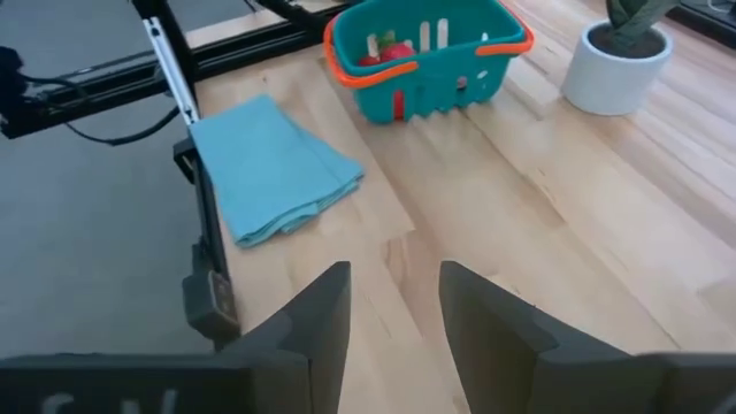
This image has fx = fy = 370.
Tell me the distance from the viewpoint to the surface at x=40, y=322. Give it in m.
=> I'd estimate 1.346 m.
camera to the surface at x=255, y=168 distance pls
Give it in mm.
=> Around 453 mm.
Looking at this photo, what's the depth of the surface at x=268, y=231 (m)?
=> Depth: 0.397 m.
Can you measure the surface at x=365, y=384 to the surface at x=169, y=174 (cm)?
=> Roughly 174.3 cm in a straight line.
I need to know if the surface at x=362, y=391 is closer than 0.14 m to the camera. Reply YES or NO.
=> NO
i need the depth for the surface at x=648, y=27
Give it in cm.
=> Somewhere near 39.7 cm.
